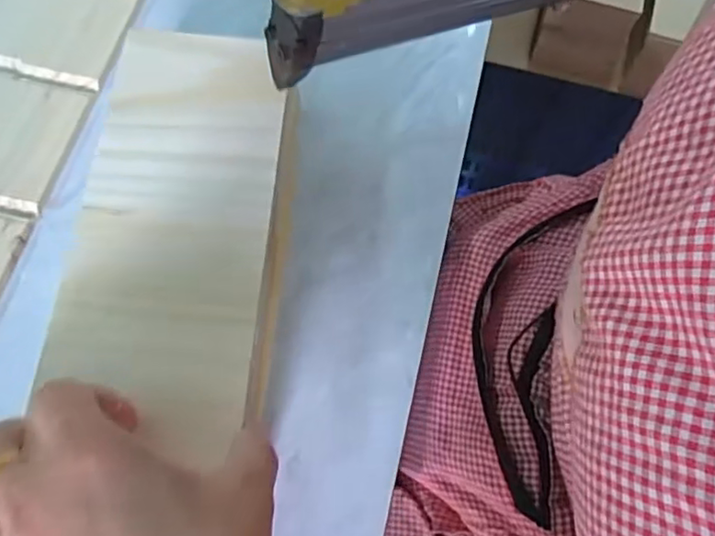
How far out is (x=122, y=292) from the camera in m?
0.300

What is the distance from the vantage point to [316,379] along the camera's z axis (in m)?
0.347

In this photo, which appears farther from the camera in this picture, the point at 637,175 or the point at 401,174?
the point at 401,174

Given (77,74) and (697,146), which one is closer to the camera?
(697,146)

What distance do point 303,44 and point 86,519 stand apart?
21.8cm

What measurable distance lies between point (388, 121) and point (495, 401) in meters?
0.202

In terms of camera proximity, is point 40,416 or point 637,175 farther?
point 40,416

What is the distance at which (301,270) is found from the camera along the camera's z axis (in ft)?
1.225

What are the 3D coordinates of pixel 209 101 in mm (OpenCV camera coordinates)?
(-86, -97, 345)

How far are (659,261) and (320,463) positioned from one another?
0.225m

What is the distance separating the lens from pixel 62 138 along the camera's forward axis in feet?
1.301

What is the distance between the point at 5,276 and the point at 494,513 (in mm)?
322

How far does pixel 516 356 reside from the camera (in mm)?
345

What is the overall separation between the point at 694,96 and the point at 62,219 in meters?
0.355

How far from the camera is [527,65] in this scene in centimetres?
76.5

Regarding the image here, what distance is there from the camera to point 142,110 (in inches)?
13.40

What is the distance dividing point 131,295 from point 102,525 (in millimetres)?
134

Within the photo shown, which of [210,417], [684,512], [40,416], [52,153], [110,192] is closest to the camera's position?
[684,512]

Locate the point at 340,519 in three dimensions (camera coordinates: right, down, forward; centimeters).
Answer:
(-0.9, 13.6, 32.1)

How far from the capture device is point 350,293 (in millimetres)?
371

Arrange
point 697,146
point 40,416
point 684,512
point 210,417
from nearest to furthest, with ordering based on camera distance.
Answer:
point 684,512, point 697,146, point 40,416, point 210,417

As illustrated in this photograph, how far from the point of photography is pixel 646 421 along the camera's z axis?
0.504 ft

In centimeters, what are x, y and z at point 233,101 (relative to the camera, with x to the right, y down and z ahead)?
(-7.2, -9.7, 34.6)
